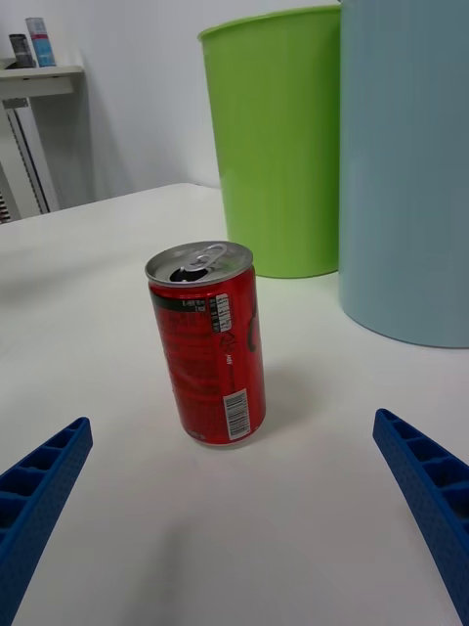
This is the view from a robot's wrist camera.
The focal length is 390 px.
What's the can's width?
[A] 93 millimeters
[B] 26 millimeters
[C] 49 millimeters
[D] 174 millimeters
C
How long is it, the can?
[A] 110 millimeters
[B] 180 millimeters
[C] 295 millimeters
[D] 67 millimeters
A
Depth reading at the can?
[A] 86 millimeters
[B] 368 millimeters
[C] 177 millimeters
C
